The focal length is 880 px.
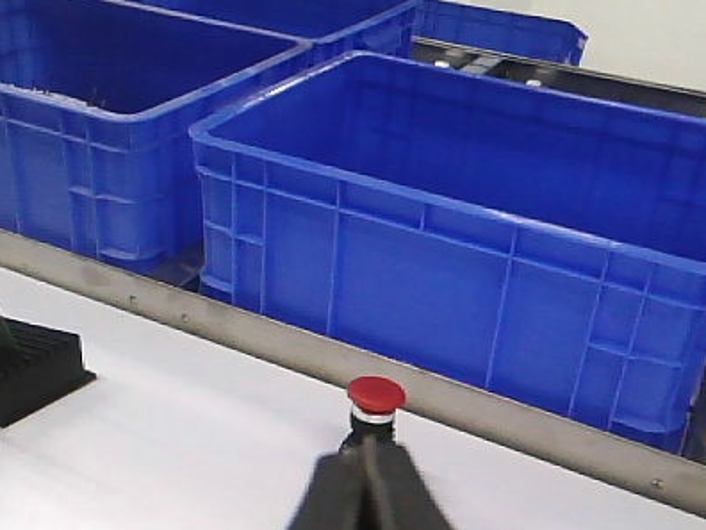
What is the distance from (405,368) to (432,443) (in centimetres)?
6.6

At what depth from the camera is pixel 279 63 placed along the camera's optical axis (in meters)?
0.90

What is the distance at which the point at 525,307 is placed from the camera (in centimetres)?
63.1

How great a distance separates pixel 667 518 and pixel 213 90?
52.1 centimetres

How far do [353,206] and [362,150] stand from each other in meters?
0.33

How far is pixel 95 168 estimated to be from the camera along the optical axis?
76.1 centimetres

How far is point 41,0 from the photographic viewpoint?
1108mm

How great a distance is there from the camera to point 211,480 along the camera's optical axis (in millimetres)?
576

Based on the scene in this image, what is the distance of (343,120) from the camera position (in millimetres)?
949

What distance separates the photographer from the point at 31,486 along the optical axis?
54.6 centimetres

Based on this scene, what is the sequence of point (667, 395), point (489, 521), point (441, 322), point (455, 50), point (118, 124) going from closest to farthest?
point (489, 521)
point (667, 395)
point (441, 322)
point (118, 124)
point (455, 50)

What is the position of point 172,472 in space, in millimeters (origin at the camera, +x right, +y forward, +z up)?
(-120, 580, -137)

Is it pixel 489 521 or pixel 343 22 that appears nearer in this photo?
pixel 489 521

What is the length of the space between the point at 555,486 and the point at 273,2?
927 millimetres

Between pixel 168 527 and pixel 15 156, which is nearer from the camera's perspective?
pixel 168 527

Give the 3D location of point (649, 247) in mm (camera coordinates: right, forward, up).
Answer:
(294, 876, 18)

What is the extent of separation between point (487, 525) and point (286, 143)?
0.42 m

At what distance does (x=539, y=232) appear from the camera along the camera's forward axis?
1.966 feet

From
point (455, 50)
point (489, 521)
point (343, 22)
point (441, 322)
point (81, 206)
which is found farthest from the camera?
point (455, 50)

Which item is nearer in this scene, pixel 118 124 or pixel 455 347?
pixel 455 347

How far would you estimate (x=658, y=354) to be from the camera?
0.60 m

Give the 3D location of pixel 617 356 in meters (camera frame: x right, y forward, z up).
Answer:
(0.185, 0.615, -0.064)

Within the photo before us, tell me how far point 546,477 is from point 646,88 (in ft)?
3.33
